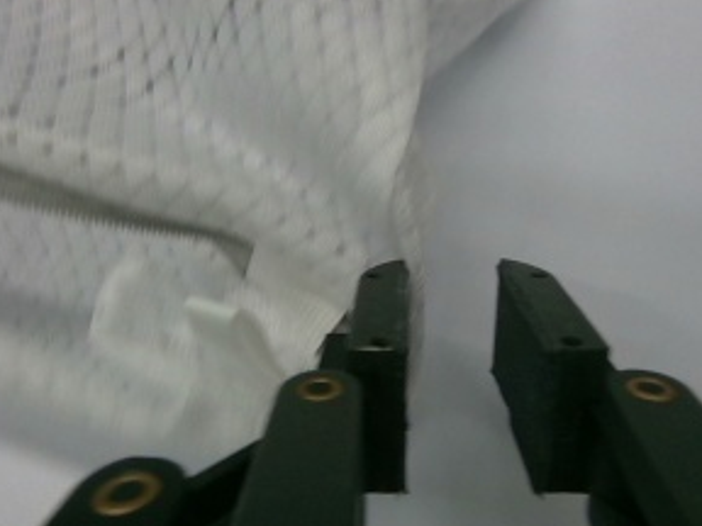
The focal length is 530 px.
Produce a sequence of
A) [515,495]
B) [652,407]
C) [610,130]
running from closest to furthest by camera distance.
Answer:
[652,407] < [515,495] < [610,130]

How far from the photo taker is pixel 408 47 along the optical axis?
107 mm

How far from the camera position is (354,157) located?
0.366ft

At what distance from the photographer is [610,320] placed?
0.120 m

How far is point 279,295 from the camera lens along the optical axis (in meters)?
0.114

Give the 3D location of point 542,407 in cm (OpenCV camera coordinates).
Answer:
(2.8, 2.1, 7.4)

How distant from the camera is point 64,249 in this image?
0.130 meters

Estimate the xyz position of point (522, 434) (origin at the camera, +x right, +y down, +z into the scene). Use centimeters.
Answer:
(2.8, 2.8, 8.4)

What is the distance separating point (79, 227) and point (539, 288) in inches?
4.22

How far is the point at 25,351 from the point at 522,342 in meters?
0.101

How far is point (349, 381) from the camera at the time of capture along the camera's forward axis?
70mm

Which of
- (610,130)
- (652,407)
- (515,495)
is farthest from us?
(610,130)

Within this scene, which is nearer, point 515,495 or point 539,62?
point 515,495

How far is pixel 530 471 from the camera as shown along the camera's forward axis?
0.082 m

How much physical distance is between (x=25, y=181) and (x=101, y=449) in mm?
81

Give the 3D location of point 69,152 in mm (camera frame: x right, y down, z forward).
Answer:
(-70, -28, 140)

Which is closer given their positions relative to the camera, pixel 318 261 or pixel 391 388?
pixel 391 388

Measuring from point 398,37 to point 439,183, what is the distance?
0.052m

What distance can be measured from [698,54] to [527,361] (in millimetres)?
151

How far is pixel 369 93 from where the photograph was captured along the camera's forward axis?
111mm

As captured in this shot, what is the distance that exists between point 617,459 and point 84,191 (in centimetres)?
13.1

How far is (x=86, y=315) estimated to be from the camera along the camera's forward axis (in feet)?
0.392
